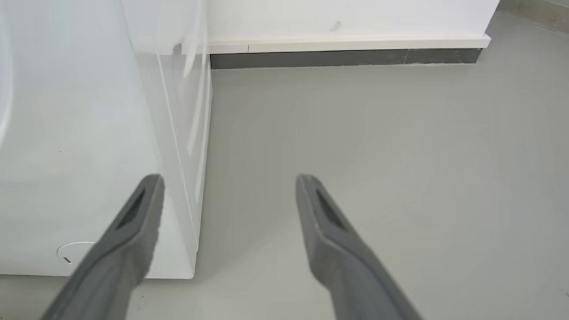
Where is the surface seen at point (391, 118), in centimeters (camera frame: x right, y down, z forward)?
(22.5, -9.0, 77.6)

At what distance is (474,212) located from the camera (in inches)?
24.58

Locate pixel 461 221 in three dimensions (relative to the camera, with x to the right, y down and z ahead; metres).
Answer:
(0.288, 0.103, 0.608)

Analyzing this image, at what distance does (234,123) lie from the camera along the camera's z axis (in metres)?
0.734

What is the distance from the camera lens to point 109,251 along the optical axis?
2.91 inches

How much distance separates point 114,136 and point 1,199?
0.543 ft

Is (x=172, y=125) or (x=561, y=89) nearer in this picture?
(x=172, y=125)

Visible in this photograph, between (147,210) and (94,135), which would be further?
(94,135)

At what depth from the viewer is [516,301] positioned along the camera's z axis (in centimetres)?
52.4

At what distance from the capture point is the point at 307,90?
0.831 metres

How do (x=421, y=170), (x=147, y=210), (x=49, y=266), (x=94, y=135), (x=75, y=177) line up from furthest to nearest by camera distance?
(x=421, y=170), (x=49, y=266), (x=75, y=177), (x=94, y=135), (x=147, y=210)

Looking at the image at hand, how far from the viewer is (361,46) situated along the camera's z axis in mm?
858

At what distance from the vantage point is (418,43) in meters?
0.867

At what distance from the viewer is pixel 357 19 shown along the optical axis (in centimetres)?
82.2

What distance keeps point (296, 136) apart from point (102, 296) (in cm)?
66.2

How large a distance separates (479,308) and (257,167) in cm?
40.4

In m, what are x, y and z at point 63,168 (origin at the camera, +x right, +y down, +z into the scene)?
(-0.194, 0.007, 0.266)

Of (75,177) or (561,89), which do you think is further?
(561,89)

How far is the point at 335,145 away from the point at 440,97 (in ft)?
0.994

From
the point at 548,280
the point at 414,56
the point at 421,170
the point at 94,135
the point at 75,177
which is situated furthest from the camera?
the point at 414,56

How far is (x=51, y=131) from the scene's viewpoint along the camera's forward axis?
9.23 inches

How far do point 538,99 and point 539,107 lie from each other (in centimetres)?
3.1

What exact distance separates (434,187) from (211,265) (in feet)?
1.382
